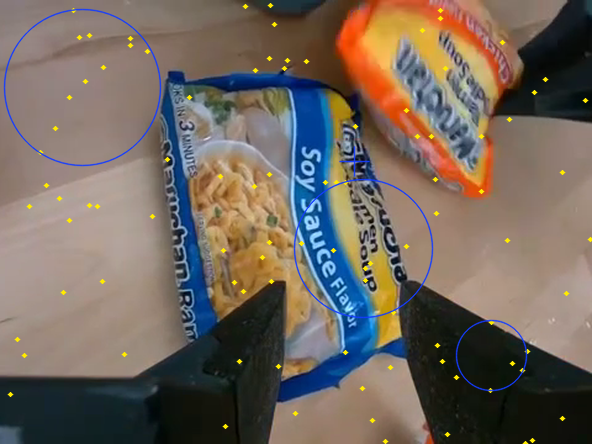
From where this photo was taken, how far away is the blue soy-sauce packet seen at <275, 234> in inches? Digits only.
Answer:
6.0
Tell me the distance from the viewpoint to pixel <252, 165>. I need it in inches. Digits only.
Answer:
6.0
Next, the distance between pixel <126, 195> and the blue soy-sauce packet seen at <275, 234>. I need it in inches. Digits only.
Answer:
2.7
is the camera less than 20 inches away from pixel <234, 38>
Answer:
Yes.
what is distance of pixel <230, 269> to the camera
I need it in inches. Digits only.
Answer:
5.8
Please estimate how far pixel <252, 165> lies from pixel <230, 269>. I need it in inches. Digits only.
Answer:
1.6
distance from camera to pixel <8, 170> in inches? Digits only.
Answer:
5.9
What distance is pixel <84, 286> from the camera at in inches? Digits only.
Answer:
6.2
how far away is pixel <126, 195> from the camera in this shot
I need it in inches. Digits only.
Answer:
6.6
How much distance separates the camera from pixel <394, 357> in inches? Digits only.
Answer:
8.7
